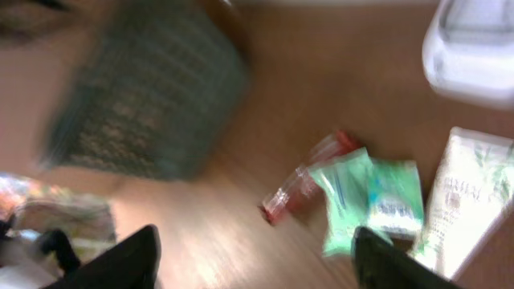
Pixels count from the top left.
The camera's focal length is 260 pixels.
Operator: What left-right shift would put the TCP in line with the teal packet near 395,217 in centimetres? Reply in plain English.
Robot: 14.1 cm right.
Operator: How far forward along the gripper's axis does the teal packet near 395,217 sit relative to the gripper's fingertips in centimetres? Reply in plain English.
Robot: The teal packet near 395,217: 13.6 cm.
